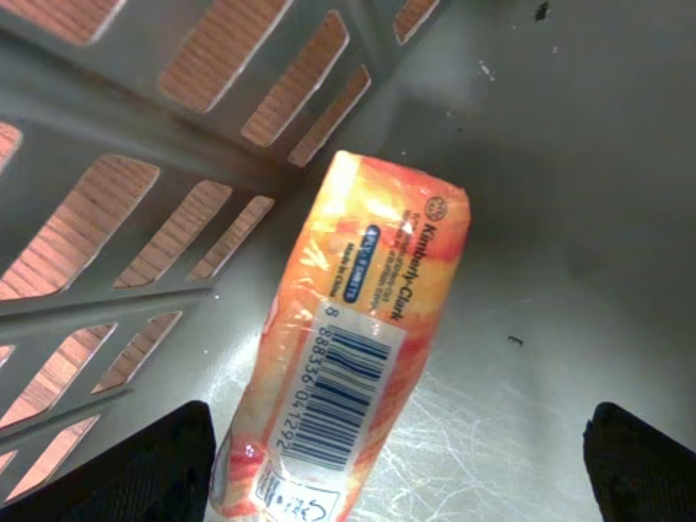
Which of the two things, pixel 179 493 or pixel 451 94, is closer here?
pixel 179 493

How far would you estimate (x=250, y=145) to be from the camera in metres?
0.09

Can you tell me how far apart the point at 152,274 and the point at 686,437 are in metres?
0.15

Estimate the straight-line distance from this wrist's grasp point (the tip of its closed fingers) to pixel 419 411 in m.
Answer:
0.04

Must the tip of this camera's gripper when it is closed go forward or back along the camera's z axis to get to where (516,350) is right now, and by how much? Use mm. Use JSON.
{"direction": "forward", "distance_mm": 36}

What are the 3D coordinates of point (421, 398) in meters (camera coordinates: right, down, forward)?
(0.022, 0.040, 0.135)

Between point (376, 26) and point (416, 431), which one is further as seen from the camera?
point (416, 431)

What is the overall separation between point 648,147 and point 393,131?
70 millimetres

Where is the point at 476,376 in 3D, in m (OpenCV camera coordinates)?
(0.037, 0.033, 0.133)

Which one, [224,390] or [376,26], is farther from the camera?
[224,390]

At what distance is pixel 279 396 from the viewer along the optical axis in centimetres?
8.8

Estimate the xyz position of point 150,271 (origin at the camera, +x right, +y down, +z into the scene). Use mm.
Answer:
(-38, 2, 96)

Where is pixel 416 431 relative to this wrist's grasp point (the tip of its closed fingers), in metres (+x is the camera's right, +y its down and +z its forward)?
(0.012, 0.016, 0.042)

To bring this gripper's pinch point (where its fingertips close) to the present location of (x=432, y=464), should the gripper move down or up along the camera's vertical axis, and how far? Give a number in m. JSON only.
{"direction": "down", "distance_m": 0.026}

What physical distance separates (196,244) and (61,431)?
0.204 feet

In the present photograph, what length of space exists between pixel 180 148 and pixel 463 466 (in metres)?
0.12

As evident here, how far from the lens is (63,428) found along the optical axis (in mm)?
117

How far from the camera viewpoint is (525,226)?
12.7 cm

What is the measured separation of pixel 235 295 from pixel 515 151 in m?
0.09

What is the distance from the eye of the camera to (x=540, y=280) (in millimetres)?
128

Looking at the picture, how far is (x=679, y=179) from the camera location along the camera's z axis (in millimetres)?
120

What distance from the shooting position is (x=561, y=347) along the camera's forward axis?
0.422 feet

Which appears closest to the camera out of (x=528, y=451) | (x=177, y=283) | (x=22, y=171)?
(x=22, y=171)

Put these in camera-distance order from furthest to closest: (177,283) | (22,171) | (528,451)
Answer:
(528,451)
(177,283)
(22,171)

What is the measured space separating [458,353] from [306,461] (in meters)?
0.06

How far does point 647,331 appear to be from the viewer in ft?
0.41

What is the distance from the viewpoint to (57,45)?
0.05 meters
